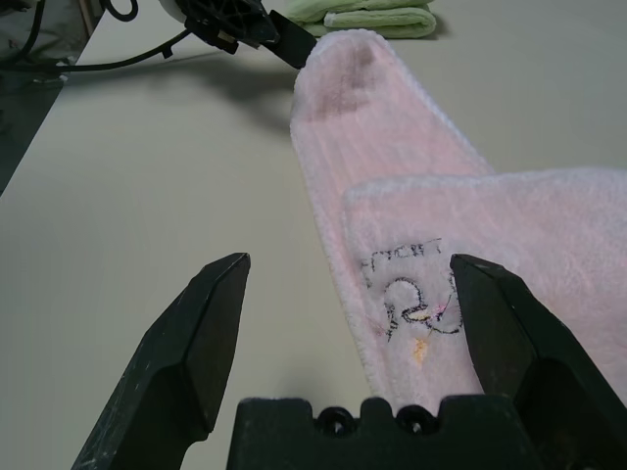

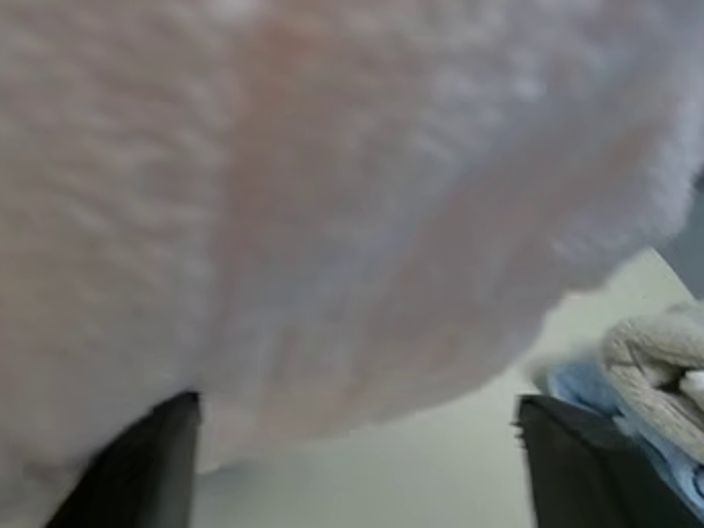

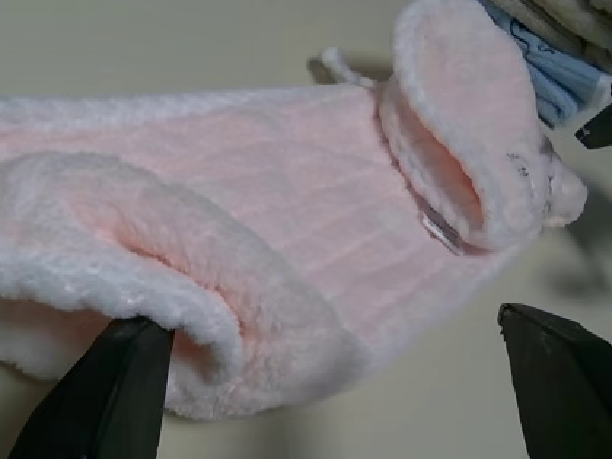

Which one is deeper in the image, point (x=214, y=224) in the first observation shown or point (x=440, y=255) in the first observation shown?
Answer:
point (x=214, y=224) in the first observation shown
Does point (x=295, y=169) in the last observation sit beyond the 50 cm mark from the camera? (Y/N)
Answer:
N
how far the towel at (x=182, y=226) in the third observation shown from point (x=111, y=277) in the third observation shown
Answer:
3.1 cm
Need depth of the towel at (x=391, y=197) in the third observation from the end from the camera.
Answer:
21.0 cm
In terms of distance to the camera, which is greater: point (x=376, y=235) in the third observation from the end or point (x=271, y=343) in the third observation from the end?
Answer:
point (x=376, y=235) in the third observation from the end
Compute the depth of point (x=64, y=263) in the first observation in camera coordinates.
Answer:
19.4 cm
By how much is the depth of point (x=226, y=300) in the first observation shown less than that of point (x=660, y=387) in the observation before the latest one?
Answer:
24.9 cm
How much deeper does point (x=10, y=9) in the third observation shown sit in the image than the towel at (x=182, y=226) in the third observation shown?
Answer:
7.3 cm
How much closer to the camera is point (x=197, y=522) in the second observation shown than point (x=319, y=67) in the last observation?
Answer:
9.3 cm
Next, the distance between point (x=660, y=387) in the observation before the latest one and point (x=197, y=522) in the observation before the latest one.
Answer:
22.0 cm
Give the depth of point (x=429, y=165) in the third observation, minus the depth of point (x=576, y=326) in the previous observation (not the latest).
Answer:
-19.3 cm
